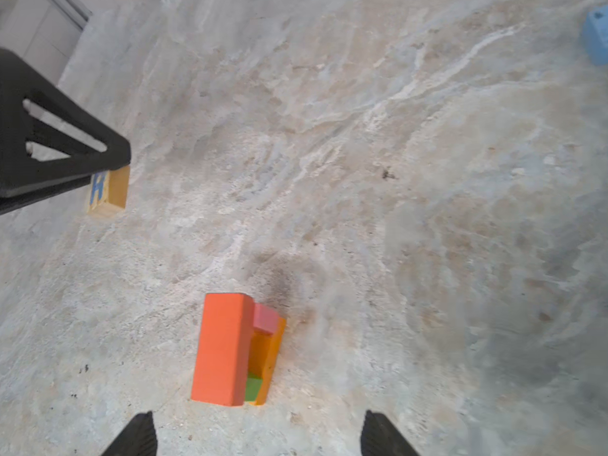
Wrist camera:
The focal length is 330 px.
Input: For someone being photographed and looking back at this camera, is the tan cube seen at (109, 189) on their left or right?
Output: Right
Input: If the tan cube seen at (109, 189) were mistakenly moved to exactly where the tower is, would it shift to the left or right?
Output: Right
